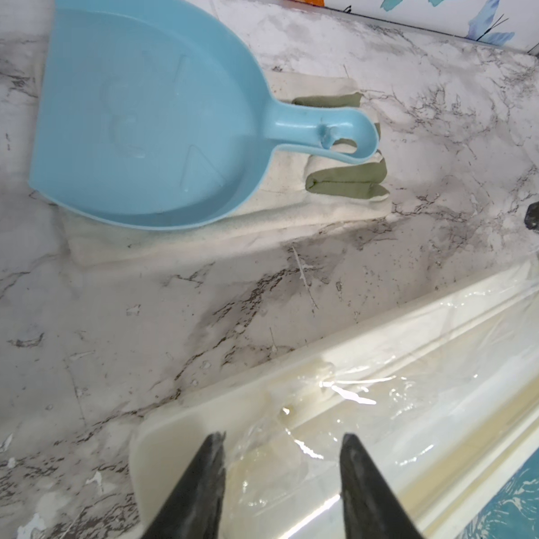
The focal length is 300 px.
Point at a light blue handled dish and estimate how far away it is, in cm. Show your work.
Position in the image: (164, 124)
Edge pixels: (41, 97), (377, 144)
Apparent size = √((377 − 41)² + (144 − 97)²) = 339 px
Physical size ≈ 20.8 cm
Distance from the camera = focal length × physical size / apparent size = 300 × 20.8 / 339 = 18.4 cm
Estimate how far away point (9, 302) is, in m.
0.150
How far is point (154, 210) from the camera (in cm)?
18.1
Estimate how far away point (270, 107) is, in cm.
19.9
